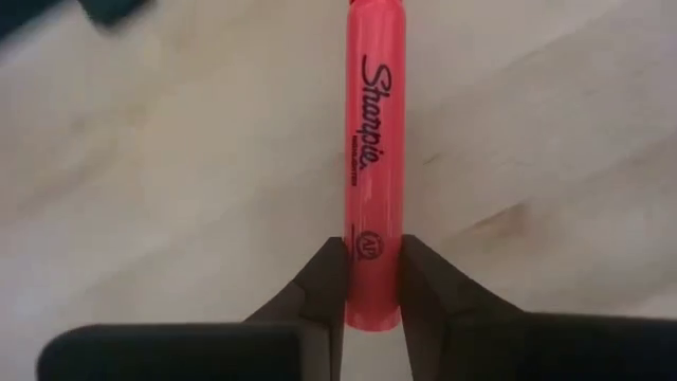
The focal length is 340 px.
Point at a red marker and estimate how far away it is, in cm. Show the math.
Position in the image: (374, 94)
Opposite edges: (346, 165), (404, 165)
Size in the image = 404 − 346 = 58 px
Real size ≈ 1.6 cm
Distance from the camera = focal length × real size ÷ size in the image = 340 × 1.6 ÷ 58 = 9.4 cm
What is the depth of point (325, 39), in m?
0.12
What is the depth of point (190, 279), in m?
0.14
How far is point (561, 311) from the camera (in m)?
0.12
